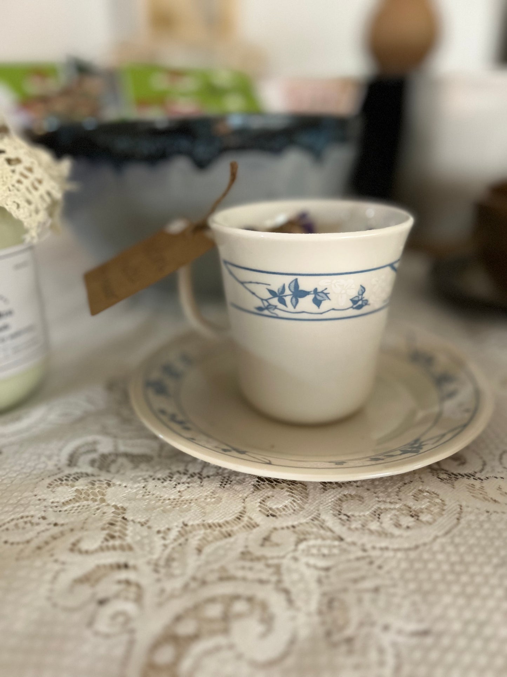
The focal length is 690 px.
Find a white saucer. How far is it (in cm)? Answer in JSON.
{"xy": [341, 450], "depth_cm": 28.5}
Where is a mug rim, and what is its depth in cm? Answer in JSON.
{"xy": [313, 236], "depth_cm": 26.9}
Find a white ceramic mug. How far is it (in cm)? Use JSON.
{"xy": [306, 303], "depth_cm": 28.5}
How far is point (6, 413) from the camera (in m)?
0.322
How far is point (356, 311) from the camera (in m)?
0.291
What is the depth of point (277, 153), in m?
0.398
